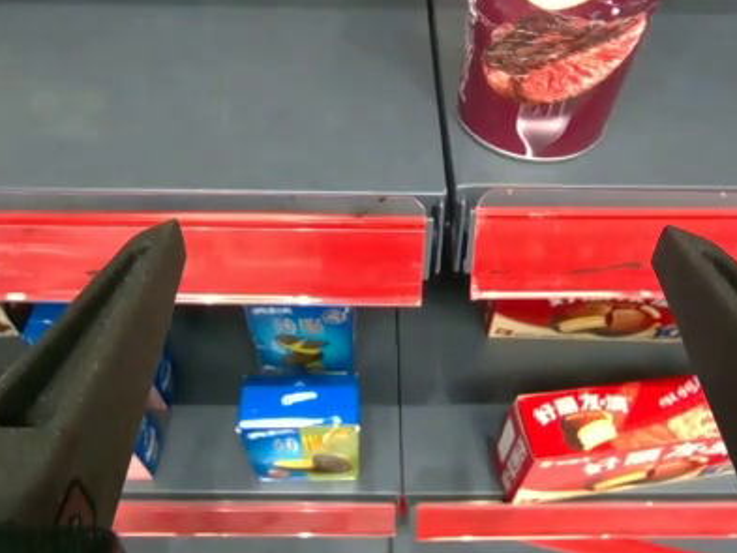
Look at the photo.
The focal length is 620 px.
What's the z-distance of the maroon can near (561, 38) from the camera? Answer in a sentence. The distance from the camera to the maroon can near (561, 38) is 0.211 metres.
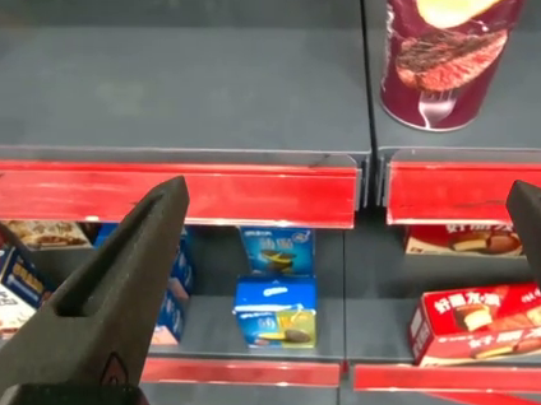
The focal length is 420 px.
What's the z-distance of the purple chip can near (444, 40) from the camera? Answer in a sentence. The distance from the camera to the purple chip can near (444, 40) is 0.206 metres.
